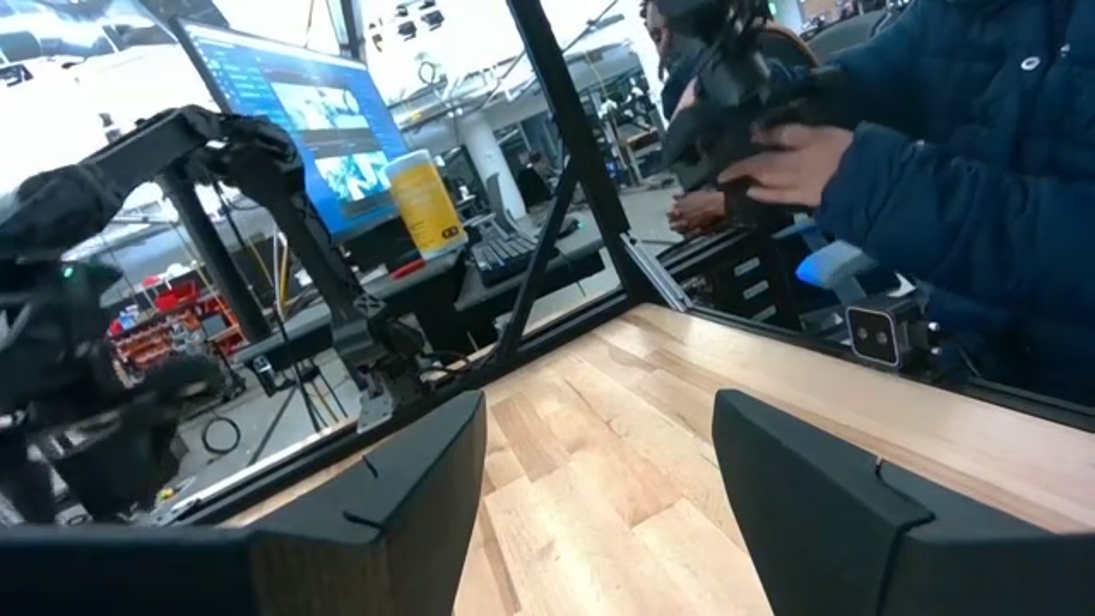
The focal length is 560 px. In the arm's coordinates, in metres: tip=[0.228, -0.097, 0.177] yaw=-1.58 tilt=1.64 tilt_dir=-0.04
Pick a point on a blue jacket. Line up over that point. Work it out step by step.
Blue jacket: at (960, 195)
Going straight down, the gripper lands: below the image
Gap right in the image ≈ 0.259 m
Gap up in the image ≈ 0.288 m
Image right, in the arm's axes = (cos(yaw), sin(yaw)) = (cos(-1.58), sin(-1.58)) = (-0.009, -1.000)
Image up, in the arm's axes = (-sin(yaw), cos(yaw)) = (1.000, -0.009)
Move = gap right * image right + gap up * image up = 0.259 * (-0.009, -1.000) + 0.288 * (1.000, -0.009) = (0.286, -0.262) m
Goal = tip + move = (0.228, -0.097) + (0.286, -0.262) = (0.514, -0.359) m
Length of the move = sqrt(0.286^2 + (-0.262)^2) = 0.388 m
Lined up before the move (within 0.02 m)? 0.388 >= 0.02, so no
